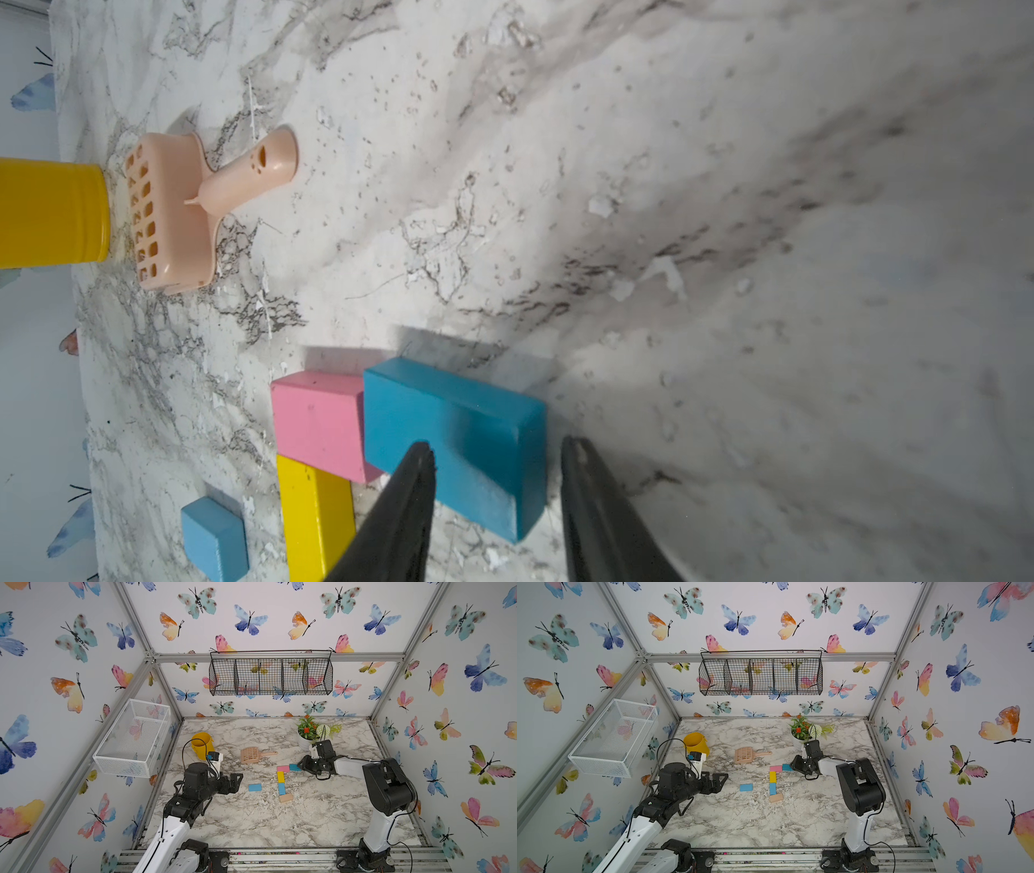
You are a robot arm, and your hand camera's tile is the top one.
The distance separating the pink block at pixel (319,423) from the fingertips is 8.0 centimeters.
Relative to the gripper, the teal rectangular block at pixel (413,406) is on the left.
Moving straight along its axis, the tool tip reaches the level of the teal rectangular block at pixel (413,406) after 1.8 centimeters.
